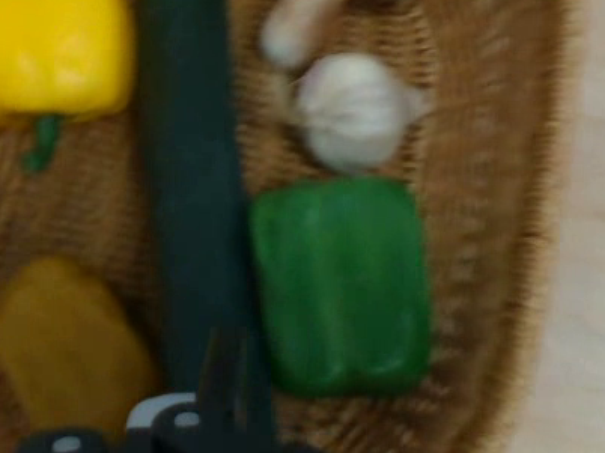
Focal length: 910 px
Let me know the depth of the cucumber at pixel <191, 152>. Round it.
13 inches
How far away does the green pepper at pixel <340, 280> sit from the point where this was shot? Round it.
13 inches
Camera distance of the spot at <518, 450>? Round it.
14 inches
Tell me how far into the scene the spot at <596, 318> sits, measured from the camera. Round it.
15 inches
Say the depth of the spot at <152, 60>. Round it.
14 inches
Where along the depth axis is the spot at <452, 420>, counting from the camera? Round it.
13 inches
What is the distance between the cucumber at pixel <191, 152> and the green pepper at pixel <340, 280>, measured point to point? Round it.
3 inches
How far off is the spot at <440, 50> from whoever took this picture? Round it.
16 inches
